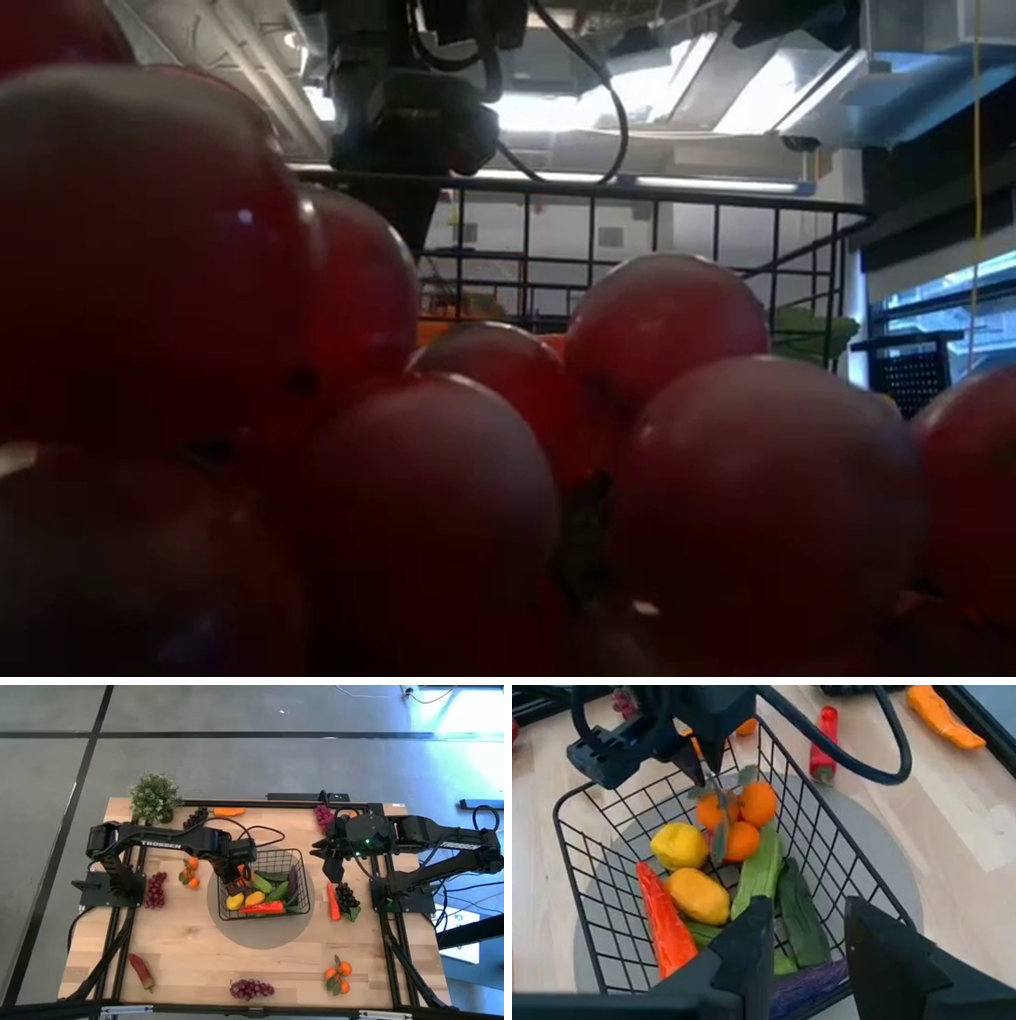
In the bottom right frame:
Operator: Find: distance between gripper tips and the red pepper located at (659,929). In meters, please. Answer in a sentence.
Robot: The gap is 0.28 meters.
